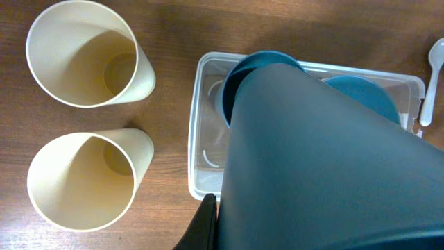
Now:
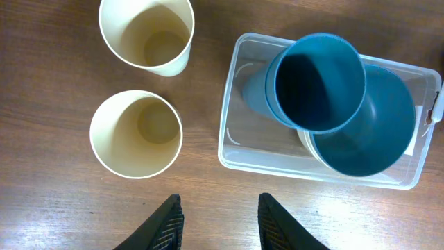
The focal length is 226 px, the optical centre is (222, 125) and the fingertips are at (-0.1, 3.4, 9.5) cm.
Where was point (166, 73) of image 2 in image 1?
[128, 100]
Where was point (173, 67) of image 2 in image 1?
[132, 96]
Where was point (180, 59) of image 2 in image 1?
[130, 90]
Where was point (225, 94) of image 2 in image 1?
[191, 118]
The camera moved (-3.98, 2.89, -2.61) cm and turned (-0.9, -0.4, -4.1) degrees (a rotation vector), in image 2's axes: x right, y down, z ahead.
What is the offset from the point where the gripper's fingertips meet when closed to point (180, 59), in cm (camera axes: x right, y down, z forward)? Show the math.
In image 1: (130, 90)
Lens distortion: small
With the camera's turn undone = (130, 90) rotated by (0.9, 0.4, 4.1) degrees = (134, 80)
Parallax in x = 134 − 180 = -46 px
Pixels from centre = 134 − 222 = -88 px
Depth = (focal length × move right − pixels from centre × move ahead) ÷ parallax = (226 × (-3.98) − (-88) × (-2.61)) ÷ (-46) = (-899.48 − 229.68) ÷ (-46) = -1129.16 ÷ (-46) = 24.5 cm
Right of the camera = (x − centre x) × depth ÷ focal length = (180 − 222) × 24.5 ÷ 226 = -4.6 cm
Down from the camera = (y − centre y) × depth ÷ focal length = (59 − 125) × 24.5 ÷ 226 = -7.2 cm
Offset = (right, down, depth) − fingertips = (-4.6, -7.2, 24.5) − (-0.1, 3.4, 9.5) = (-4.5, -10.6, 15.0) cm
Would closing now pinch that exact spot? no
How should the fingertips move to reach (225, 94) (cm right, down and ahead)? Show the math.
In image 1: (191, 118)
Lens distortion: small
With the camera's turn undone = (191, 118) rotated by (0.9, 0.4, 4.1) degrees = (193, 112)
Parallax in x = 193 − 225 = -32 px
Pixels from centre = 193 − 222 = -29 px
Depth = (focal length × move right − pixels from centre × move ahead) ÷ parallax = (226 × (-3.98) − (-29) × (-2.61)) ÷ (-32) = (-899.48 − 75.69) ÷ (-32) = -975.17 ÷ (-32) = 30.5 cm
Right of the camera = (x − centre x) × depth ÷ focal length = (225 − 222) × 30.5 ÷ 226 = 0.4 cm
Down from the camera = (y − centre y) × depth ÷ focal length = (94 − 125) × 30.5 ÷ 226 = -4.2 cm
Offset = (right, down, depth) − fingertips = (0.4, -4.2, 30.5) − (-0.1, 3.4, 9.5) = (0.5, -7.6, 21.0) cm
Would closing now pinch that exact spot? no
